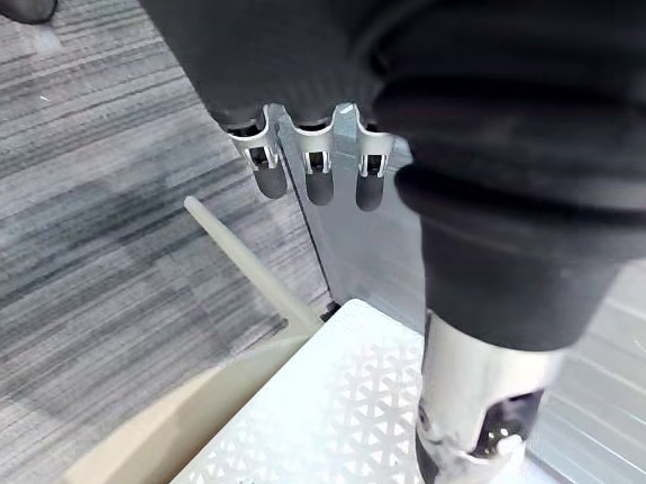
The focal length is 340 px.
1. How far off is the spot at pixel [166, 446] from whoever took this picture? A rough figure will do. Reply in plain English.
Approximately 25 cm.
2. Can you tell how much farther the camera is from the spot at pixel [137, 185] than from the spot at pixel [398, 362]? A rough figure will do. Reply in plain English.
About 30 cm.
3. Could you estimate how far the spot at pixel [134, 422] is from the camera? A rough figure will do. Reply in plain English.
Estimated at 25 cm.
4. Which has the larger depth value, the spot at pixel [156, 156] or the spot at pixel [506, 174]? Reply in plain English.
The spot at pixel [156, 156] sits farther back.
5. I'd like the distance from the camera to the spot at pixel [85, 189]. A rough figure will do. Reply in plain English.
Somewhere near 51 cm.
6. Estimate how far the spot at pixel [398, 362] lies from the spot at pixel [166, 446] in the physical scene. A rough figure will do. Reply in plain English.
That's roughly 18 cm.
